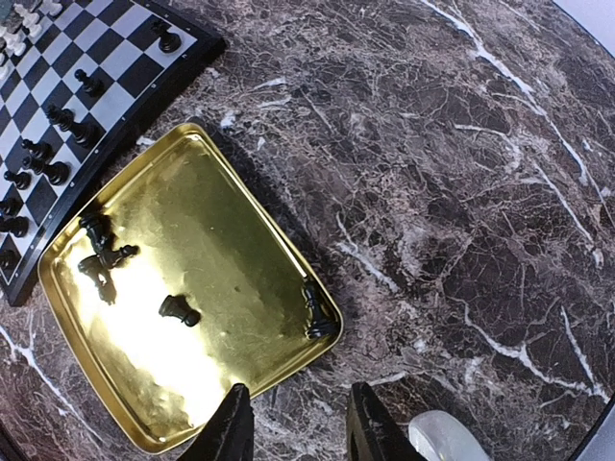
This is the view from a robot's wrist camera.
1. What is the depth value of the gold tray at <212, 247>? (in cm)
20.5 cm or so.
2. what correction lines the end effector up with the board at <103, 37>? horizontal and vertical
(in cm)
Roughly 17.4 cm to the left and 14.6 cm up.
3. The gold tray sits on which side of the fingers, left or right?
Left, I think.
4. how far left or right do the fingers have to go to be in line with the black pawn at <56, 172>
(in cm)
Approximately 18.1 cm to the left.
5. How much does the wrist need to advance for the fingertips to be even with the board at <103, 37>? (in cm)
Around 21.0 cm to go.
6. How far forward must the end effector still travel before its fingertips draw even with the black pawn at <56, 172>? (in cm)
Approximately 13.3 cm.
